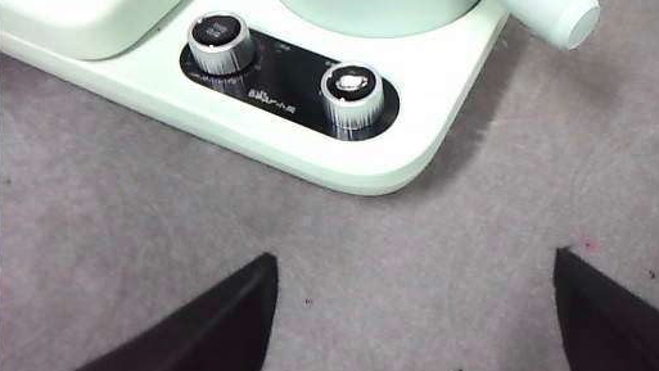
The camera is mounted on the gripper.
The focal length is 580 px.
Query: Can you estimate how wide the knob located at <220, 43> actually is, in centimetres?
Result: 3.3
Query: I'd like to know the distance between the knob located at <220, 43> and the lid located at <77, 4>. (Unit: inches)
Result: 3.1
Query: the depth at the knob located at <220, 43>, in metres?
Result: 0.321
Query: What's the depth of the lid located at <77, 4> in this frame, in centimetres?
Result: 31.8
